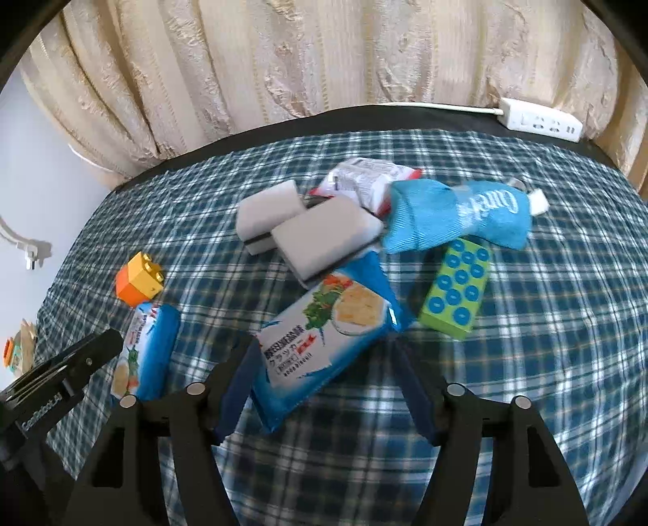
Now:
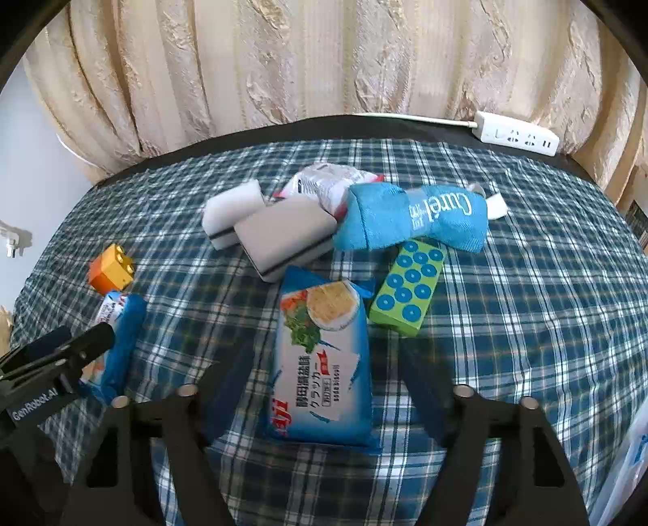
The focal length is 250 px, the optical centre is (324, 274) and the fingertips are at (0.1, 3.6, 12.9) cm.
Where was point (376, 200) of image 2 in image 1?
[424, 199]
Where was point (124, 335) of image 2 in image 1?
[158, 347]
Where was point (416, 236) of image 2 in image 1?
[462, 234]
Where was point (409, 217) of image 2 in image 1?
[457, 217]
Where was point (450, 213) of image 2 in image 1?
[497, 211]
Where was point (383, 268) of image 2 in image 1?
[430, 269]
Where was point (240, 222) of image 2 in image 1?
[279, 227]
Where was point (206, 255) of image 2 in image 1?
[242, 259]
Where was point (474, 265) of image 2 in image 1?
[517, 262]
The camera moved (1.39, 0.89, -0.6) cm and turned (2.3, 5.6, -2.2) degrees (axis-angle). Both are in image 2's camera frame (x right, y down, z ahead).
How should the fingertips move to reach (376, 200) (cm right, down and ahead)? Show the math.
Same point in image 1: (424, 199)
Lens distortion: too large to triangulate
Estimated depth ≈ 14.2 cm
Right of the camera ≈ 3.1 cm
Down from the camera ≈ -4.4 cm
Offset = (right, down, depth) - fingertips = (3.1, -4.4, 14.2) - (0.1, 3.6, 12.9) = (3.0, -8.0, 1.3) cm
Would closing now pinch that exact spot? no
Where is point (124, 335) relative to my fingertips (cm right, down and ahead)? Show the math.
Same point in image 1: (158, 347)
Lens distortion: too large to triangulate
Estimated depth ≈ 13.3 cm
Right of the camera ≈ -14.4 cm
Down from the camera ≈ 4.4 cm
Offset = (right, down, depth) - fingertips = (-14.4, 4.4, 13.3) - (0.1, 3.6, 12.9) = (-14.5, 0.8, 0.4) cm
Would closing now pinch that exact spot? no
